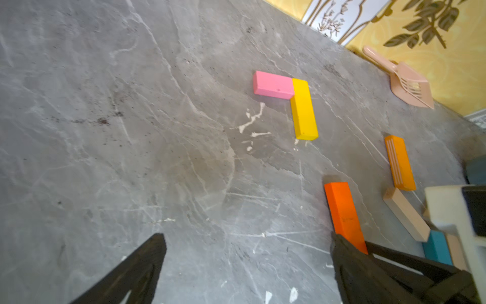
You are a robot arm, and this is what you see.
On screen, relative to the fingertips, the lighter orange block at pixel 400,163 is higher.
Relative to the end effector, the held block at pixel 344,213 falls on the right.
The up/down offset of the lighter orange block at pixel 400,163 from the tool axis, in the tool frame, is 6 centimeters down.
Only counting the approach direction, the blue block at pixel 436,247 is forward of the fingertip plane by 9 centimeters.
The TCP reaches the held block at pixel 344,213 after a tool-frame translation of 12 centimeters right, 7 centimeters down and 9 centimeters forward.
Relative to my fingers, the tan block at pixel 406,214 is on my right.
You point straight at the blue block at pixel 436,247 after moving 27 centimeters right and 14 centimeters down.
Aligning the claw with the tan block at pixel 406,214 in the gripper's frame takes 24 centimeters right and 11 centimeters down.
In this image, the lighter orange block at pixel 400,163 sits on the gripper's right.
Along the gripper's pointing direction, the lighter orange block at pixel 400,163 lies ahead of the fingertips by 18 centimeters.
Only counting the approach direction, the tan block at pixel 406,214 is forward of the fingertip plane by 12 centimeters.
